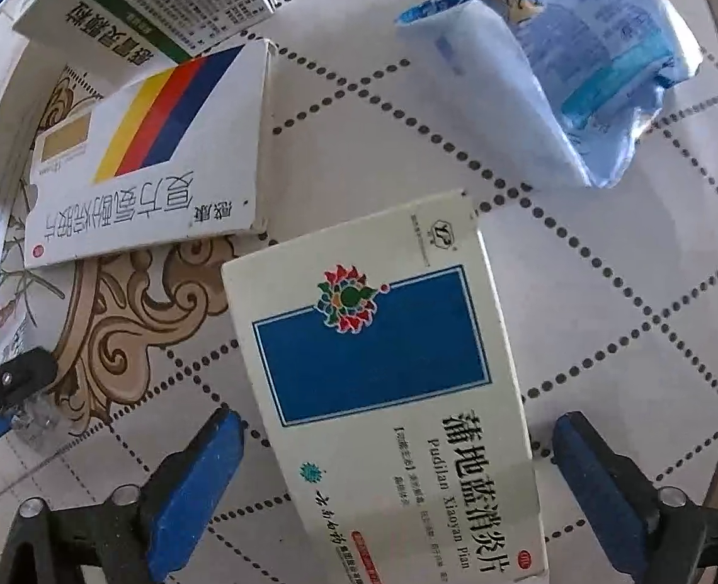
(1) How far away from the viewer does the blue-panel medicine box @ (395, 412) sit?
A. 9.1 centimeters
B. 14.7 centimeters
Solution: A
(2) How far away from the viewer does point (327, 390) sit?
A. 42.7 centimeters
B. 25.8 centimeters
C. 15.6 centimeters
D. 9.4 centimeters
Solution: D
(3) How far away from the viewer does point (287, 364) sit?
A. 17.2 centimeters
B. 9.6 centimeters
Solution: B
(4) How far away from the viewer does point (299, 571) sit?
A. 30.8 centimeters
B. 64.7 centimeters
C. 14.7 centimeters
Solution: C
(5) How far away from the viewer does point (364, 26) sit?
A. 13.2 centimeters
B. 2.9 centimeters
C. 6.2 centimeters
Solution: A
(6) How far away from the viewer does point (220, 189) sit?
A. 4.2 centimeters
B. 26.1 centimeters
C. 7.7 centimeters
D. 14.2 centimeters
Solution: D
